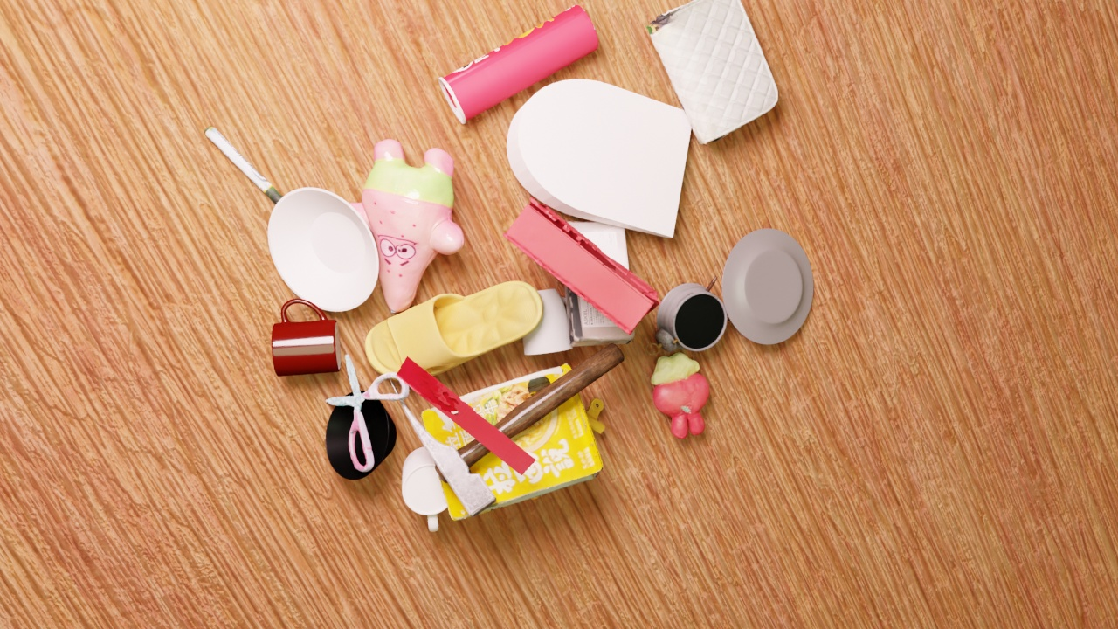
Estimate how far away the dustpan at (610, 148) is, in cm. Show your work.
Edges: (507, 132), (684, 172)
Real size across the view ≈ 26.3 cm
Apparent size = √((684 - 507)² + (172 - 132)²) = 181 px
Focal length ≈ 800 px
Distance = focal length · real size / apparent size = 800 · 26.3 / 181 = 116.2 cm
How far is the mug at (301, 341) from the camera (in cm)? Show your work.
Edges: (299, 298), (299, 375)
Real size across the view ≈ 10.6 cm
Apparent size = 375 - 298 = 77 px
Distance = focal length · real size / apparent size = 800 · 10.6 / 77 = 110.1 cm
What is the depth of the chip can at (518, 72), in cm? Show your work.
Edges: (447, 102), (593, 22)
Real size across the view ≈ 23.2 cm
Apparent size = √((593 - 447)² + (102 - 22)²) = 166 px
Distance = focal length · real size / apparent size = 800 · 23.2 / 166 = 111.8 cm
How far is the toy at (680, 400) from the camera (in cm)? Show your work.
Edges: (680, 352), (680, 438)
Real size across the view ≈ 13.2 cm
Apparent size = 438 - 352 = 86 px
Distance = focal length · real size / apparent size = 800 · 13.2 / 86 = 122.8 cm
